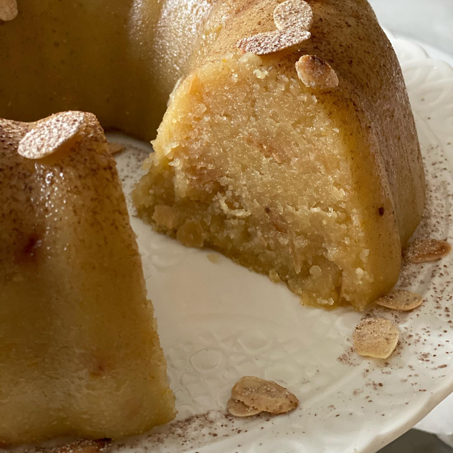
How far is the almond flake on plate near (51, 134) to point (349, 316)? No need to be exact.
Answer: I'd say 10 cm.
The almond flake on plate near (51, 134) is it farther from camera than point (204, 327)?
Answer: Nope
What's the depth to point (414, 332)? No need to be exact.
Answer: It's about 24 cm away.
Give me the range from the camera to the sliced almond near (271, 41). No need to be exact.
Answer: The depth is 25 cm.
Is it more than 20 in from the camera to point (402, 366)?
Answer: Nope
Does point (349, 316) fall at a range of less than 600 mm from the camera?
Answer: Yep
